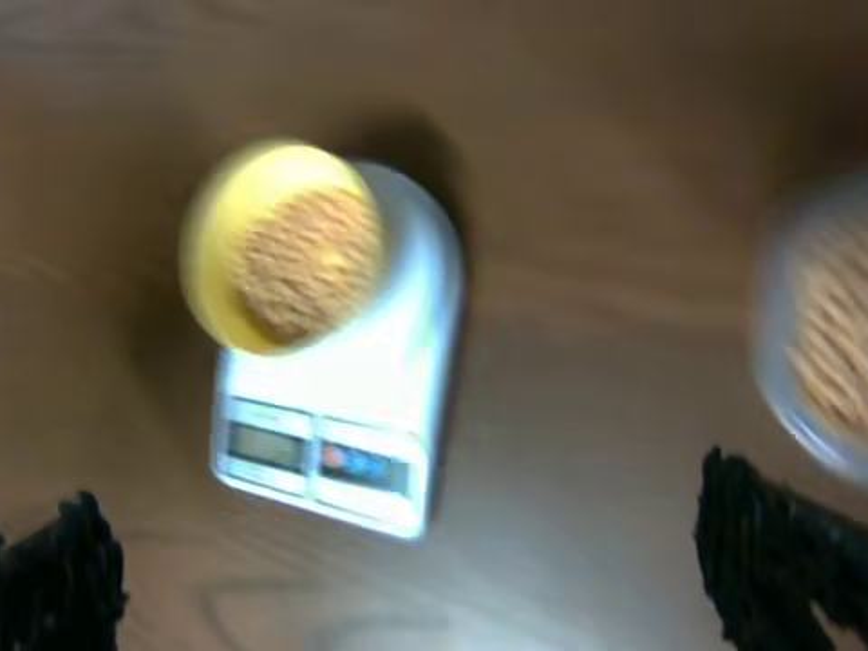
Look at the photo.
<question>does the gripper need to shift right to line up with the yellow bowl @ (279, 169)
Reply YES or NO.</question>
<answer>NO</answer>
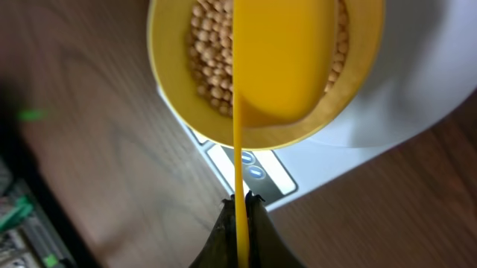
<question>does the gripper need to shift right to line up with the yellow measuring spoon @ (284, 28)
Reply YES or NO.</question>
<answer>YES</answer>
